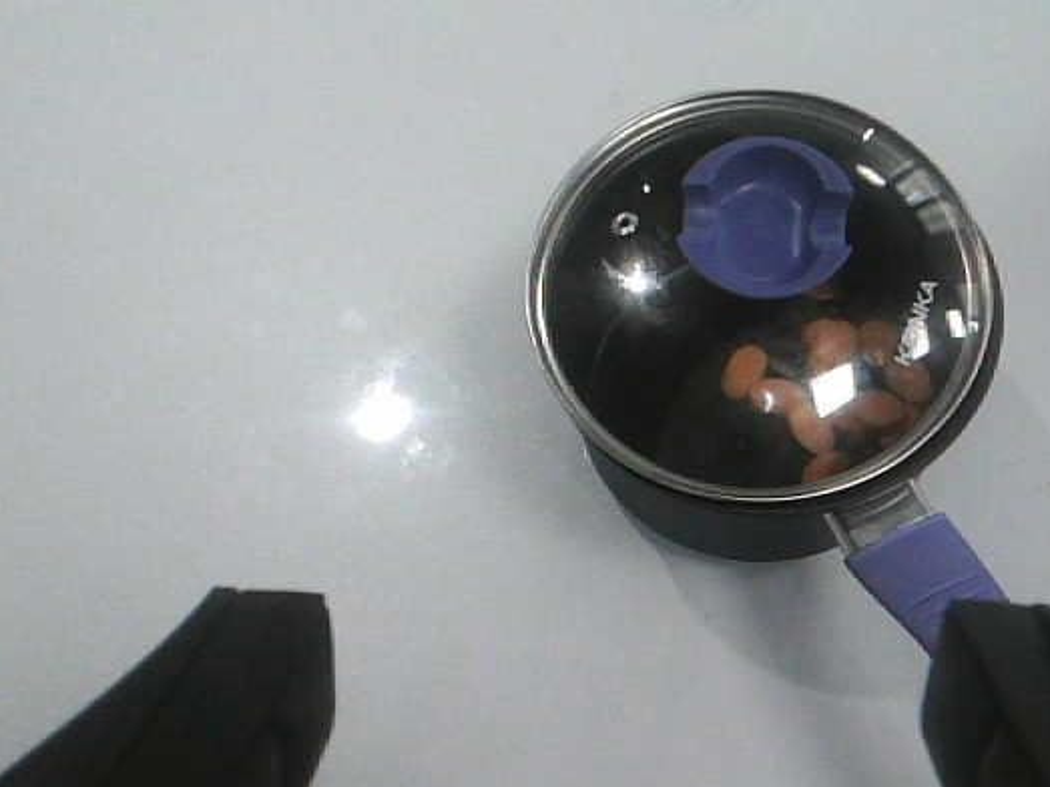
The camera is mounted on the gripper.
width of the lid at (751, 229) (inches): 7
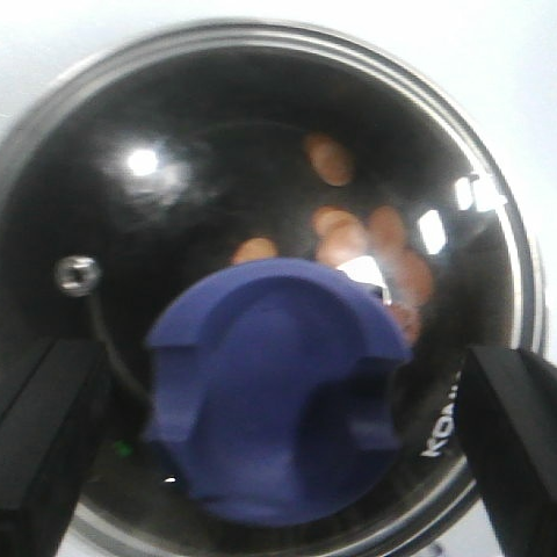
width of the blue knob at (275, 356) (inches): 2
